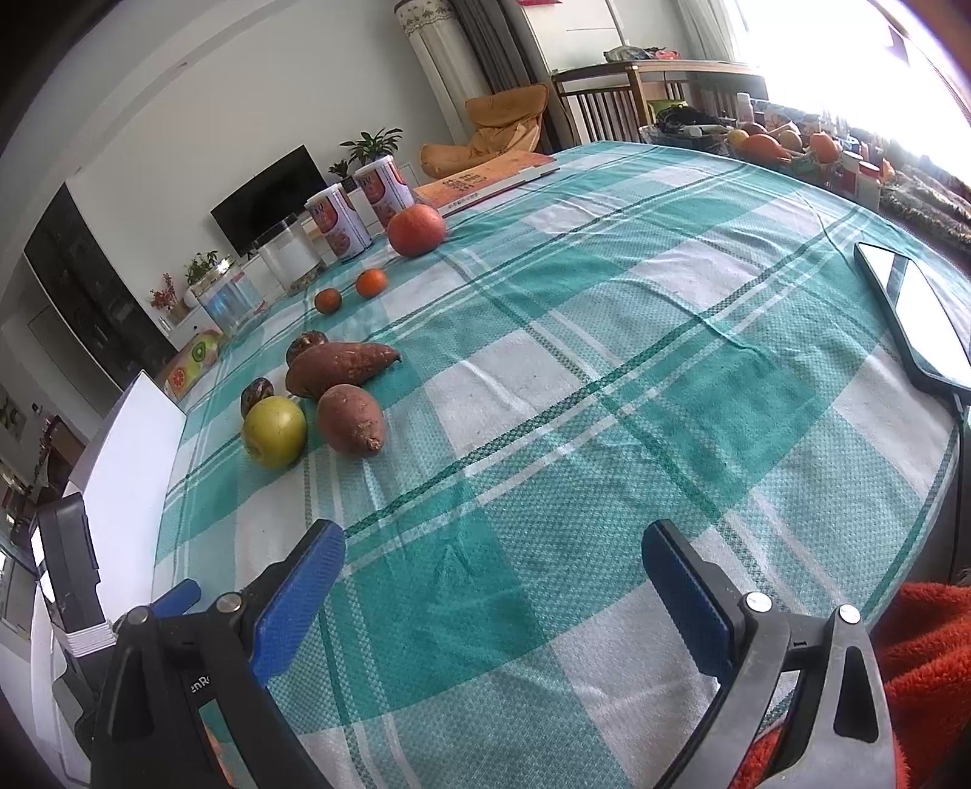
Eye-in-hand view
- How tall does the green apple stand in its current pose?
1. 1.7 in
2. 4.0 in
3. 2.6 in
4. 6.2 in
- 1
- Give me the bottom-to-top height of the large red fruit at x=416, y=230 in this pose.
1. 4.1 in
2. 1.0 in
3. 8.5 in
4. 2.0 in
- 4
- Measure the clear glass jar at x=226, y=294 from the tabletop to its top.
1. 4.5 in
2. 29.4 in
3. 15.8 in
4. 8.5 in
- 1
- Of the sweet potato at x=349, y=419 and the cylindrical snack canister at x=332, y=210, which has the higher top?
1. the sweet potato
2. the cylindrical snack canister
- 2
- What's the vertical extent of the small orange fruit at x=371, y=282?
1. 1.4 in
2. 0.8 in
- 2
